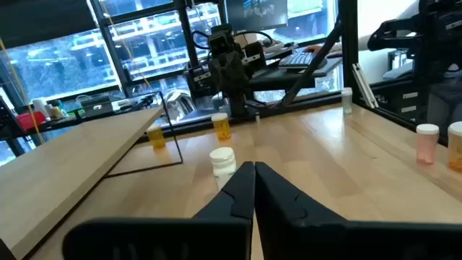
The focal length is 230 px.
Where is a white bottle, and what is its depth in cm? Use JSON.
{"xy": [221, 154], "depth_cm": 39.5}
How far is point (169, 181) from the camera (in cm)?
47.5
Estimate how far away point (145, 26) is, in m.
2.618
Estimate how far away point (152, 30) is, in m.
2.637
